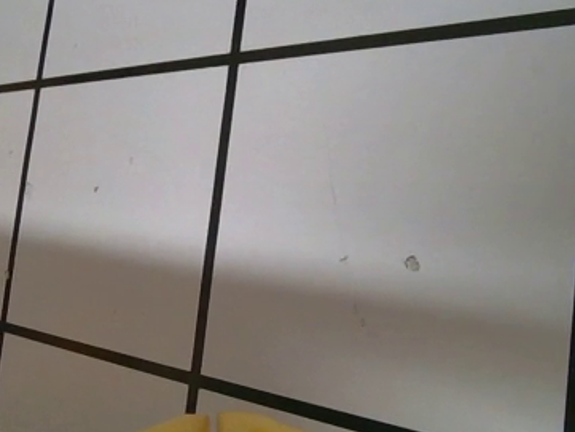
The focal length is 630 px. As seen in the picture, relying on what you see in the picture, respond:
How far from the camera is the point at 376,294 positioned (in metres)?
0.164

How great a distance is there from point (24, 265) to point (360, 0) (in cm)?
15.8

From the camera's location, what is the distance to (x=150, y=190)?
20.8cm

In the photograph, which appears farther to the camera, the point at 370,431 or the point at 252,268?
the point at 252,268

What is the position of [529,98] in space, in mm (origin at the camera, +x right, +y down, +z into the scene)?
(55, -27, 152)

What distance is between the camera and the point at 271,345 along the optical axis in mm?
177

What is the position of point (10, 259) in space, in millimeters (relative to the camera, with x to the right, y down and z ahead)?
(-112, 18, 243)

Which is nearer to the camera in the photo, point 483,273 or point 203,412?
point 483,273

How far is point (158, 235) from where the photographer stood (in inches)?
8.01

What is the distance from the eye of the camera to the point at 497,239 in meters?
0.151

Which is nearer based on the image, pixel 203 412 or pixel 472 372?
pixel 472 372

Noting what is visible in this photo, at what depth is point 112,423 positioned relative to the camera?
20.2 centimetres

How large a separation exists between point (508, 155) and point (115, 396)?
0.140m

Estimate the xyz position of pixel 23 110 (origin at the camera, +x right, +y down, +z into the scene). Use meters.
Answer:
(-0.111, -0.044, 0.251)

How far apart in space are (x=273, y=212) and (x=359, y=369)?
0.162 feet

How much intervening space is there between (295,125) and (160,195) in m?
0.053

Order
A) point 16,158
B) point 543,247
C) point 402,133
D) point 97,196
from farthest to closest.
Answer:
point 16,158 > point 97,196 > point 402,133 > point 543,247

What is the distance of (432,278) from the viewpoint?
15.8 cm

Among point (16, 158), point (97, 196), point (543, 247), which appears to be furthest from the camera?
point (16, 158)

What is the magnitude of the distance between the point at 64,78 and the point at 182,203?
84 mm

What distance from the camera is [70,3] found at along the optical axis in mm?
245

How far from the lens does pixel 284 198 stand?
0.596ft
